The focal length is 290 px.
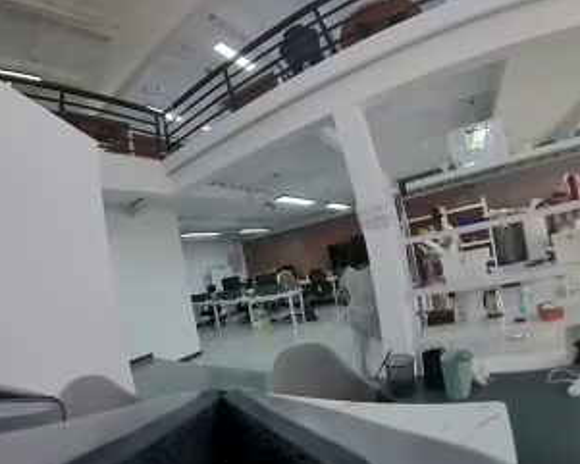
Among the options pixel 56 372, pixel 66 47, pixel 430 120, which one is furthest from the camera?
pixel 66 47

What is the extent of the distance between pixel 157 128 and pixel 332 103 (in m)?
2.667

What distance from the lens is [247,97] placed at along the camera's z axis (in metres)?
3.333

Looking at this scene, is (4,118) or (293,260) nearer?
(4,118)

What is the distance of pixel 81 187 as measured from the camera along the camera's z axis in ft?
4.147

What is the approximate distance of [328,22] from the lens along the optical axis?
3.048 m

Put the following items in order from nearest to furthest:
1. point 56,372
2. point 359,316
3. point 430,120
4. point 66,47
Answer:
point 56,372 < point 359,316 < point 430,120 < point 66,47

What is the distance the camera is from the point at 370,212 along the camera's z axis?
95.04 inches

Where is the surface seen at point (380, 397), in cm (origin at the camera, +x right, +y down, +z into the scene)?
(37.1, 62.3, 103.2)

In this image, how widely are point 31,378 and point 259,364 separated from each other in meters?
3.219

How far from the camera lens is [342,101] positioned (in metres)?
2.527

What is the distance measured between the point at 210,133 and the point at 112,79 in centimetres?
350.3

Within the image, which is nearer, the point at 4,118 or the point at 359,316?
the point at 4,118

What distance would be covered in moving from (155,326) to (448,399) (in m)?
4.108

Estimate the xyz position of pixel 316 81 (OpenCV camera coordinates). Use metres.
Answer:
(0.280, -1.356, 2.551)

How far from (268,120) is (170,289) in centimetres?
328.3

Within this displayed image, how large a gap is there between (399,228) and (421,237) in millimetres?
203

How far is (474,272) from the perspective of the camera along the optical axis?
6.895 ft

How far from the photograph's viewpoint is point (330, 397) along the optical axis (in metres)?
1.105

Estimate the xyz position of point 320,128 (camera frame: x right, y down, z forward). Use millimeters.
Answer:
(319, -1011, 2831)

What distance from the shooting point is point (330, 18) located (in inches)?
119.83

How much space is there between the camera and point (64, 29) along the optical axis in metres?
3.852

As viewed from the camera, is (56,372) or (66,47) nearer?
(56,372)
